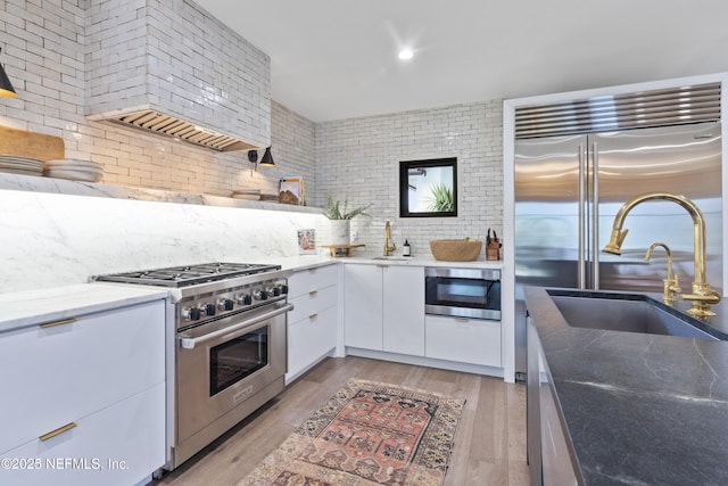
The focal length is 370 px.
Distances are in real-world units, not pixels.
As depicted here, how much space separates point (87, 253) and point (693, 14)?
3.84 metres

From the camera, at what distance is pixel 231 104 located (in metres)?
2.49

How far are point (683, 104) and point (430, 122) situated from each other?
81.2 inches

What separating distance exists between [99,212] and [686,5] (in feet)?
11.9

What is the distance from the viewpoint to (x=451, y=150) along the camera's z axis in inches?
151

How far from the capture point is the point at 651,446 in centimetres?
48

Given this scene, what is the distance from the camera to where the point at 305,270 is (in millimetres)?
2992

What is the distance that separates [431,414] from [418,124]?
9.44 feet

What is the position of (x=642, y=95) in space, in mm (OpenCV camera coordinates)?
(2098, -1115, 2756)

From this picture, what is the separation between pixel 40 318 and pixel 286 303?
1.51 metres

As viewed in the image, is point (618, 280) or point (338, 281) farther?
point (338, 281)

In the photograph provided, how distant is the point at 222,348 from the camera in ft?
6.89

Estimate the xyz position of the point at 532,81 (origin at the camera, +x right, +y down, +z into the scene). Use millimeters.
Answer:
(1476, -1412, 3193)

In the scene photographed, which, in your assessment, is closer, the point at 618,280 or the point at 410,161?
the point at 618,280

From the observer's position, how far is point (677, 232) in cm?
272

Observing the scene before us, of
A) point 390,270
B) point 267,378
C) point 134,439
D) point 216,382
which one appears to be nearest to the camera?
point 134,439

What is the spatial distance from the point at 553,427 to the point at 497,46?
253cm

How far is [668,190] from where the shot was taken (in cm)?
271

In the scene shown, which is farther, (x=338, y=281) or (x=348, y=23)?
(x=338, y=281)

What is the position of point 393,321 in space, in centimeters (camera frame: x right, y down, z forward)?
(27, 73, 339)

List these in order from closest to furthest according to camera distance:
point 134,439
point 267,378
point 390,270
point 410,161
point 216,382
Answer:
point 134,439 → point 216,382 → point 267,378 → point 390,270 → point 410,161

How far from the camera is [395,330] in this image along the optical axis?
3383 mm

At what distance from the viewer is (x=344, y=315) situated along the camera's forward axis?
3555mm
